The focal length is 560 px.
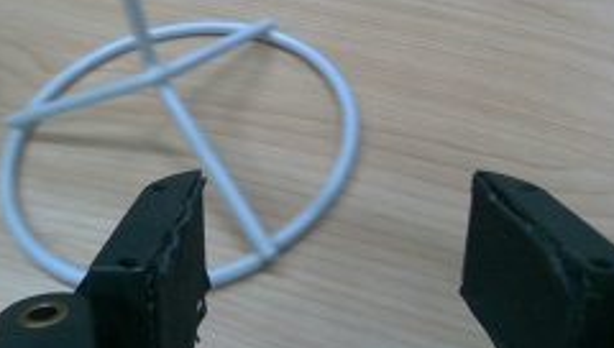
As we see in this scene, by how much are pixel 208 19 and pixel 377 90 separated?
3.64 inches

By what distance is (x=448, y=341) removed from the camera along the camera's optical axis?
0.514 ft

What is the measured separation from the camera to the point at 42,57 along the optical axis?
251 millimetres

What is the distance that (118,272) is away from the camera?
0.227 ft

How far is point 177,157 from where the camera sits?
0.678ft

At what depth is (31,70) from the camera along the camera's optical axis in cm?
24.5

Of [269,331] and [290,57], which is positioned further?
[290,57]

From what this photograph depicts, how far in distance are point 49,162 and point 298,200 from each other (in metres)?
0.10

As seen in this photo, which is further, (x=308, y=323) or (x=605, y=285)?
(x=308, y=323)

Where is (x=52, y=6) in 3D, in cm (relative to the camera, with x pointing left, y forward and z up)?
(12.9, 27.7, 8.5)

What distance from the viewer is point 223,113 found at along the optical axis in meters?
0.22

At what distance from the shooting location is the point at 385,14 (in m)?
0.25

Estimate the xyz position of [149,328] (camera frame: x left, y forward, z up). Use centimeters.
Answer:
(2.0, 7.1, -2.0)

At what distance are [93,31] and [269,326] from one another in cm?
17.4

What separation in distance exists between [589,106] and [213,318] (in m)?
0.16

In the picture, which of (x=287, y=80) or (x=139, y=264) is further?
(x=287, y=80)

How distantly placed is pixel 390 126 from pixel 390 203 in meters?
0.04

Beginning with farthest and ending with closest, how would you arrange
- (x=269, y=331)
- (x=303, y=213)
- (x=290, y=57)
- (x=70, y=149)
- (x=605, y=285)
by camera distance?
1. (x=290, y=57)
2. (x=70, y=149)
3. (x=303, y=213)
4. (x=269, y=331)
5. (x=605, y=285)

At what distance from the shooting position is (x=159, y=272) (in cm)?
7.2

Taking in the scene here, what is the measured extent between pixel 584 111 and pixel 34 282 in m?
0.20

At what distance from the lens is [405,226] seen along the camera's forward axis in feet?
0.60

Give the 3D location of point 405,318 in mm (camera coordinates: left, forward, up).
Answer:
(-28, 162, -42)

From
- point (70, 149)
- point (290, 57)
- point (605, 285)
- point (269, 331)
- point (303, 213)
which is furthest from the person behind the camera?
point (290, 57)
